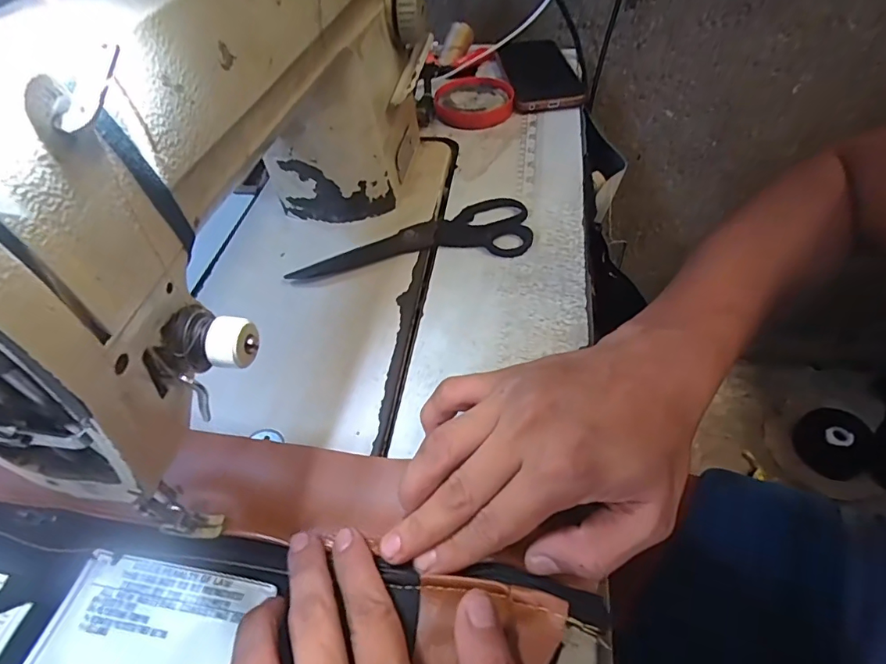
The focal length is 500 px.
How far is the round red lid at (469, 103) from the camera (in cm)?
54.7
